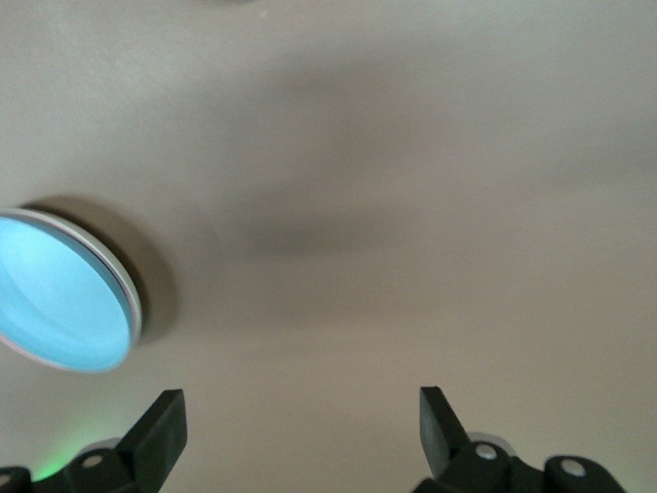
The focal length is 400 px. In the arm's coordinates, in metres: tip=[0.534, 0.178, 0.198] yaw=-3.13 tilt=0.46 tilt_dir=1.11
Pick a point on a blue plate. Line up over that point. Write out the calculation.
Blue plate: pixel (58, 292)
Going straight down, the gripper lands at: (368, 201)
Gap right in the picture ≈ -0.293 m
Gap up in the picture ≈ -0.094 m
Picture right, in the arm's axes = (cos(yaw), sin(yaw)) = (cos(-3.13), sin(-3.13)) = (-1.000, -0.012)
Picture up, in the arm's axes = (-sin(yaw), cos(yaw)) = (0.012, -1.000)
Move = gap right * picture right + gap up * picture up = -0.293 * (-1.000, -0.012) + (-0.094) * (0.012, -1.000) = (0.292, 0.098) m
Target = tip + move = (0.534, 0.178) + (0.292, 0.098) = (0.826, 0.276) m
Length of the move = sqrt(0.292^2 + 0.098^2) = 0.308 m
Lined up before moving (within 0.02 m)? 0.308 >= 0.02, so no
